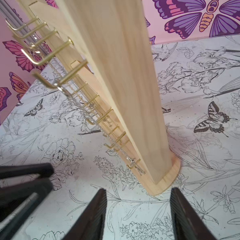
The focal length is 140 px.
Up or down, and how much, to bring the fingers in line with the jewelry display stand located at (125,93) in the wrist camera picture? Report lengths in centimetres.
5.4 centimeters up.
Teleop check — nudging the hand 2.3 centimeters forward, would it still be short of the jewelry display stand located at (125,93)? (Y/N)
Y.
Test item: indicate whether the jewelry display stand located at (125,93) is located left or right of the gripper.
Left.
